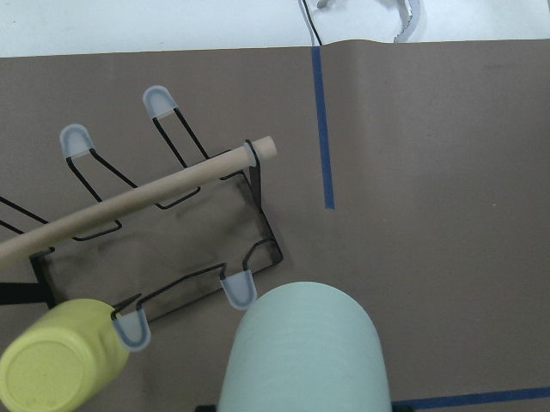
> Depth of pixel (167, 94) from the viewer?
about 0.281 m
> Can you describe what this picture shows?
A black wire rack with pale blue tips and a wooden rod stands on a brown surface marked with blue tape, with a yellow-green cup at the lower left and a pale teal rounded object at the bottom.
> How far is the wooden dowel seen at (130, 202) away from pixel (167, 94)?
about 0.086 m
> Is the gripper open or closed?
It can't be clearly told, because only small dark bits that may be the gripper show at the bottom edge.
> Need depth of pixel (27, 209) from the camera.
about 0.415 m
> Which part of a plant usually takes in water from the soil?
The roots
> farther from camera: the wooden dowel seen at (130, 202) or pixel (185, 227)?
pixel (185, 227)
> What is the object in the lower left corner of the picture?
It is a yellow-green cup.
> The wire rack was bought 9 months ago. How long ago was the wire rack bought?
9 months ago
